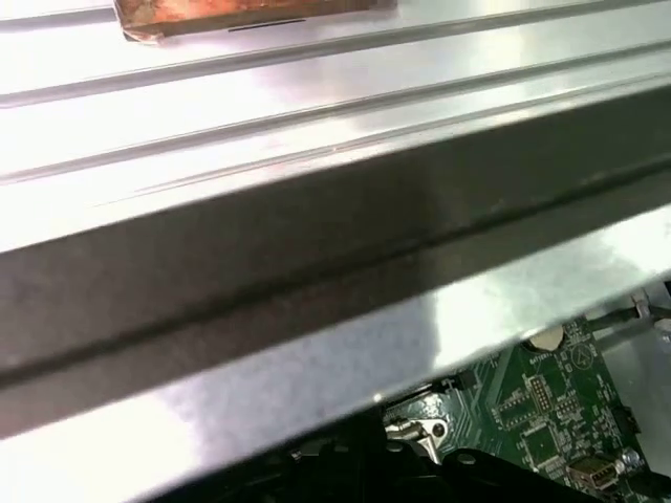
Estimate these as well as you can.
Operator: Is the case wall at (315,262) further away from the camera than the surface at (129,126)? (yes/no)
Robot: No.
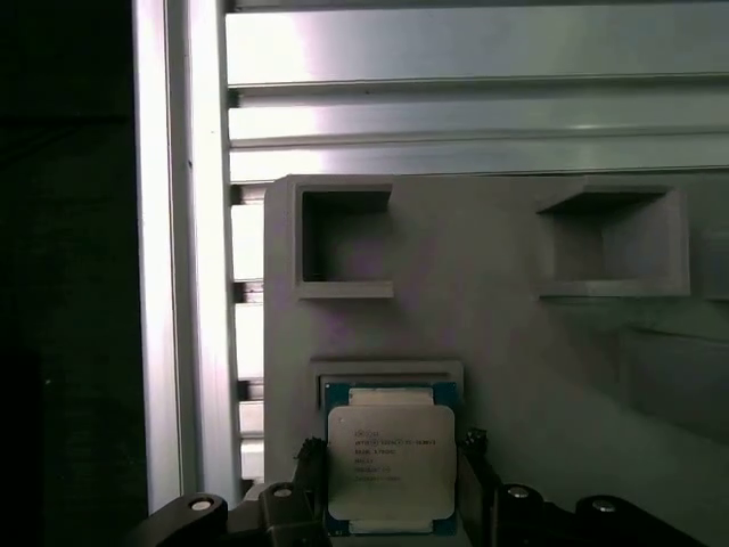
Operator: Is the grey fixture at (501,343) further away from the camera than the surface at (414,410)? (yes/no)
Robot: Yes.
